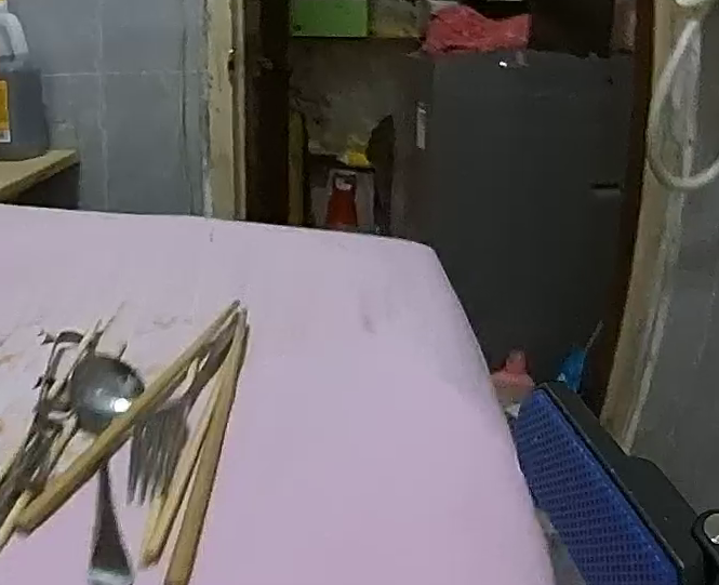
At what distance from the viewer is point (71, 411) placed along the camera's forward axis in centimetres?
32.1

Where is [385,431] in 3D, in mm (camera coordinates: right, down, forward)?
(14, 70, 330)

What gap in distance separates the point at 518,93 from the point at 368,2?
35.28 inches

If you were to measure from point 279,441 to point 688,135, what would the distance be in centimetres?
87.5

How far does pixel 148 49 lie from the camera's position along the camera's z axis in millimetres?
895

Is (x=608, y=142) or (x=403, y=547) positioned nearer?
(x=403, y=547)

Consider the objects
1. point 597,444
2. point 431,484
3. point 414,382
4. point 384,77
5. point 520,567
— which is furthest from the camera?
point 384,77

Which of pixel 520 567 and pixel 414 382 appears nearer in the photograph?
pixel 520 567

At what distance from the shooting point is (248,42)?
3.237 feet

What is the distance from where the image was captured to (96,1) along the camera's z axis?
86.1 centimetres

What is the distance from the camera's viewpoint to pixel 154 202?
3.234 feet

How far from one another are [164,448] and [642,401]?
3.327 ft

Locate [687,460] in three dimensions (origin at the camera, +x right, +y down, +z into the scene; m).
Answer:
(0.578, 0.304, 1.039)

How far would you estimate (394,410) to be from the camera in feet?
1.15

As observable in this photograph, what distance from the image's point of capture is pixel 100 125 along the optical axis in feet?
3.07

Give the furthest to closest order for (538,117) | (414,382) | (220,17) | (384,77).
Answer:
(384,77) → (538,117) → (220,17) → (414,382)

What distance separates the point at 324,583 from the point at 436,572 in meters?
0.04

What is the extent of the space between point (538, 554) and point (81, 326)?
1.025ft

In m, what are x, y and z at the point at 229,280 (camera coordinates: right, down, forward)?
(-0.098, -0.009, 0.497)

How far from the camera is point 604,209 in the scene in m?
1.37

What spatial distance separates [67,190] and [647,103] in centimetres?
94.9

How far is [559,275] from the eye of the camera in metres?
1.42

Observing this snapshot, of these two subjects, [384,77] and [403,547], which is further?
[384,77]
